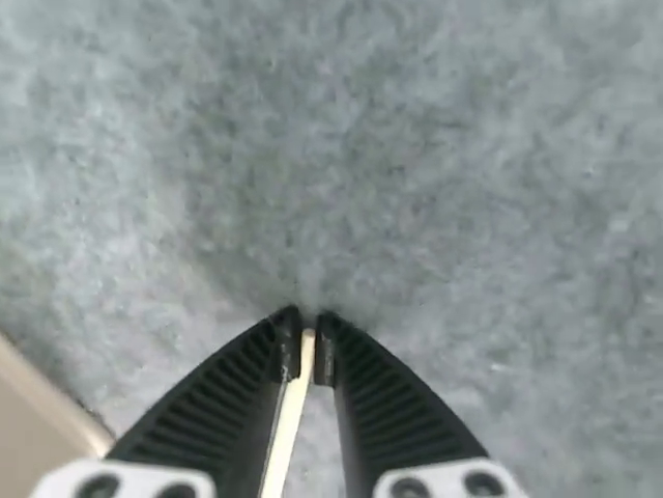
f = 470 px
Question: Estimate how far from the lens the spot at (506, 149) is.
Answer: 10.1 centimeters

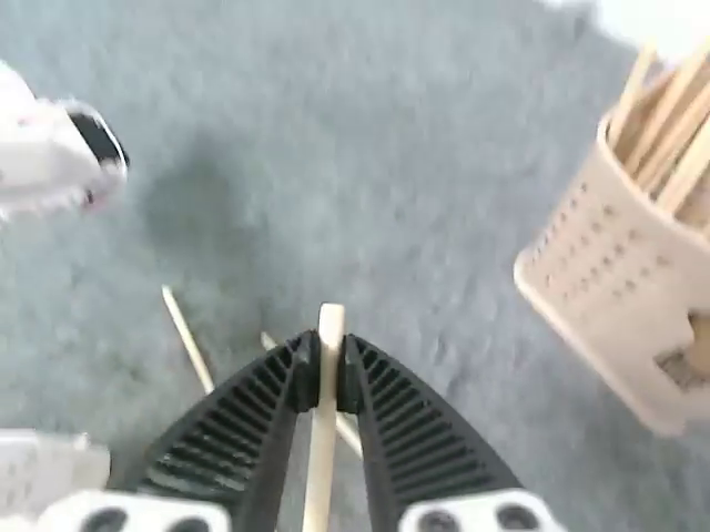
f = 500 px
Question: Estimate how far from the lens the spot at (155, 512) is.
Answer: 7.2 centimeters

